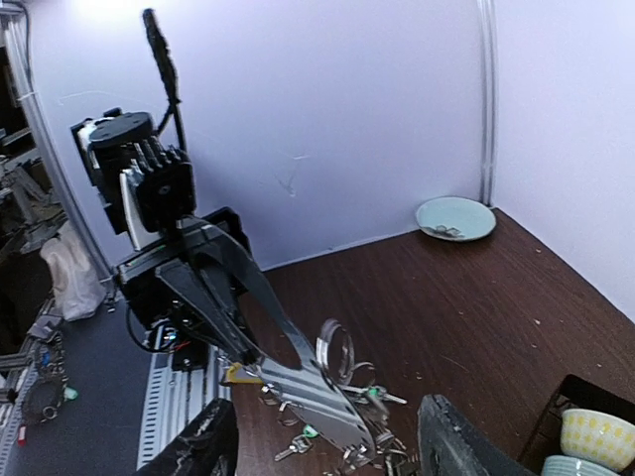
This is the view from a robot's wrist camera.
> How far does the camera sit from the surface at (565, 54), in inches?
About 17.7 inches.
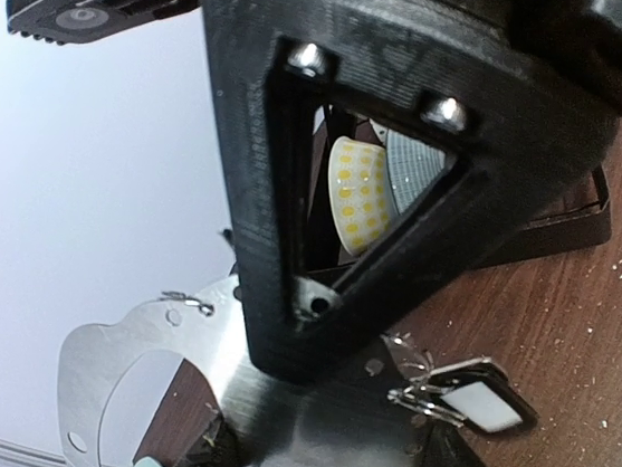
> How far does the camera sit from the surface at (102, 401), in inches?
About 3.8 inches.
